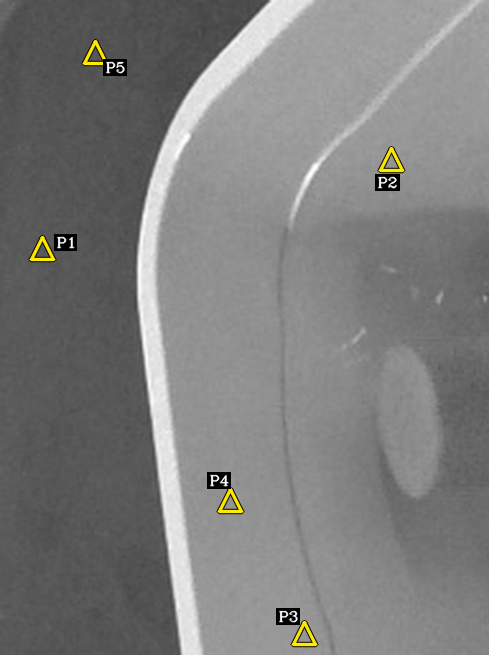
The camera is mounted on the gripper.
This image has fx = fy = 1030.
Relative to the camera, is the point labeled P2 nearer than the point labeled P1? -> Yes.
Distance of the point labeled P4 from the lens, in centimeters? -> 31.9
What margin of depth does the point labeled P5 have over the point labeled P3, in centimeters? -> 44.4
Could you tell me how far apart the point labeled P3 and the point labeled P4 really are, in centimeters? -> 4.8
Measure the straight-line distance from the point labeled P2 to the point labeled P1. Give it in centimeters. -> 52.0
